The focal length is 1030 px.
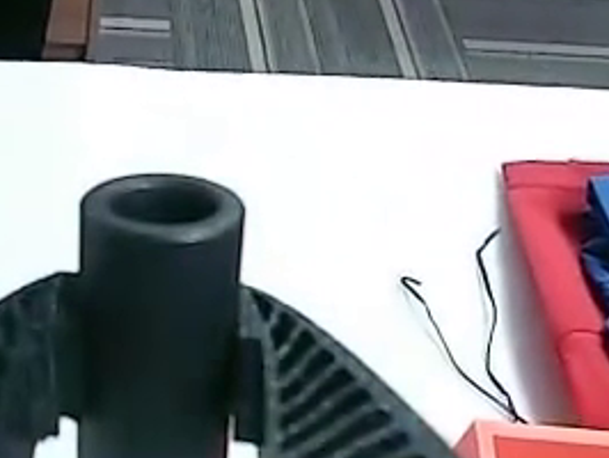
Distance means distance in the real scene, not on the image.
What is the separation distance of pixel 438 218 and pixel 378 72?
41.38 inches

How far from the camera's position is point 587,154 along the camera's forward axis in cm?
49.1

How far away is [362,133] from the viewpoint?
0.471 metres

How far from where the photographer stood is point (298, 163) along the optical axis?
0.452 m

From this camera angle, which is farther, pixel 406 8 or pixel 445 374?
pixel 406 8

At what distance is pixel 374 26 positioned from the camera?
1.533 meters

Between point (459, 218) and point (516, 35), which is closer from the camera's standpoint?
point (459, 218)

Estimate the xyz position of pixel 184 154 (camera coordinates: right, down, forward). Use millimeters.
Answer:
(-52, -32, 441)

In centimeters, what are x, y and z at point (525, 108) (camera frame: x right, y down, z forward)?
(10.4, -5.7, 50.2)

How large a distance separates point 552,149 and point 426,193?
71 millimetres

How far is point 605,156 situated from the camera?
492 mm

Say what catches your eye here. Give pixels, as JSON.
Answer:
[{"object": "sleeve", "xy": [159, 342]}]

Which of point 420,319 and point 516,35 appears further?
point 516,35

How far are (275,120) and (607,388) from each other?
0.578 ft

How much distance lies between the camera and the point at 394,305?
0.419 m

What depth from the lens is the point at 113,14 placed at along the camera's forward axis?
56.83 inches

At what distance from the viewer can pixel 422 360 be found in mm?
407

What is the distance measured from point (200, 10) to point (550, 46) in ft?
1.726
